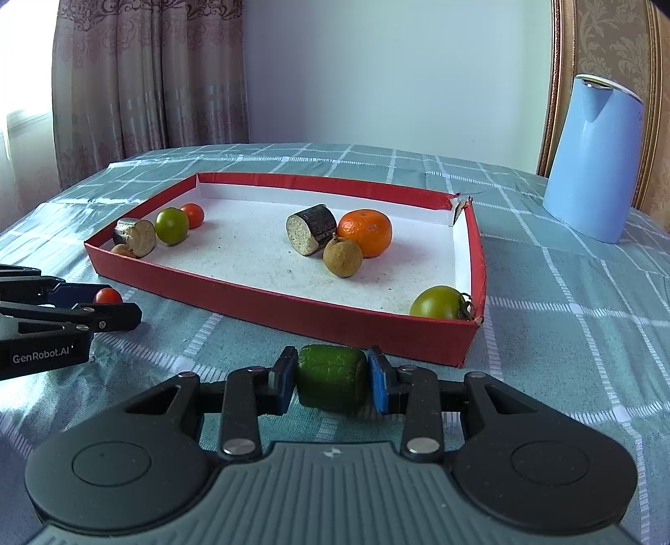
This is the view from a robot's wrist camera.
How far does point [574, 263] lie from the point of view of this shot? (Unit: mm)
259 millimetres
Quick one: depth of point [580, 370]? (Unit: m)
0.152 metres
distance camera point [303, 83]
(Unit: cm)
108.6 centimetres
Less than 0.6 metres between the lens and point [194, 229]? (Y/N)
Y
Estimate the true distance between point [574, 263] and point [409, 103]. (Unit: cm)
93.1 centimetres
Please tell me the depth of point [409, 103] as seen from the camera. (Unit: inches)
37.9 inches
